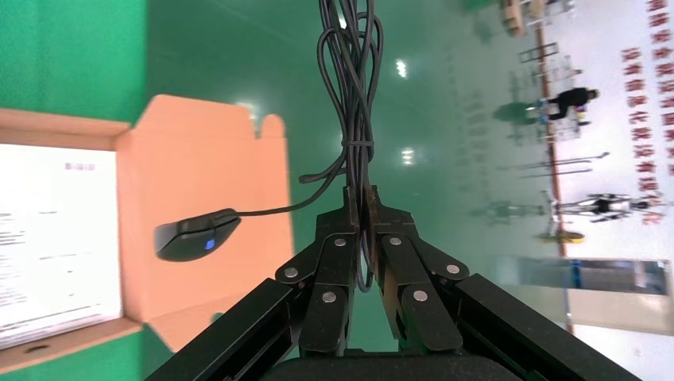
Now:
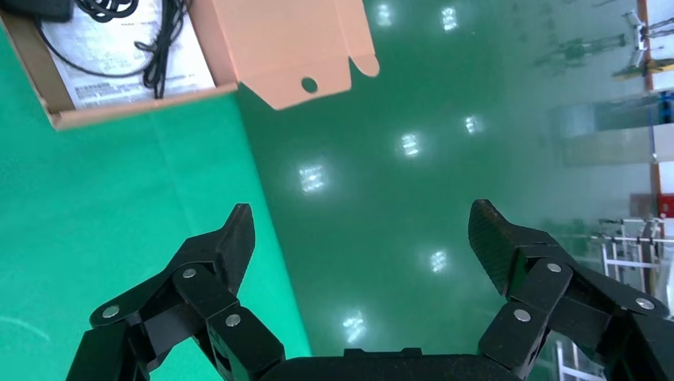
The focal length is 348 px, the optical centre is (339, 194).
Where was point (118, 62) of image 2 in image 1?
[16, 296]
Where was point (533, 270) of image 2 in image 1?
on the gripper
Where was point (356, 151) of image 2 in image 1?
hidden
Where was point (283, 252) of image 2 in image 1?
out of view
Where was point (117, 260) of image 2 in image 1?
out of view
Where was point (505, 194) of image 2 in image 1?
hidden
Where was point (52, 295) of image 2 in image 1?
out of view
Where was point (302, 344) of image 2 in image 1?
out of view
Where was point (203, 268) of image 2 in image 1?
on the gripper
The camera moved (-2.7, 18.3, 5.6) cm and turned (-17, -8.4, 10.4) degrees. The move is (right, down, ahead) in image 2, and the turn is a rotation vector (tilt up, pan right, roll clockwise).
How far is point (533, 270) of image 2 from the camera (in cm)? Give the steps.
Match in image 1: it moves with the camera, so can't triangulate
Estimated depth ≈ 9.8 cm
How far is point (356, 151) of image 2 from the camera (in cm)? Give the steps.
Match in image 1: hidden, so can't triangulate
Estimated depth ≈ 60.6 cm
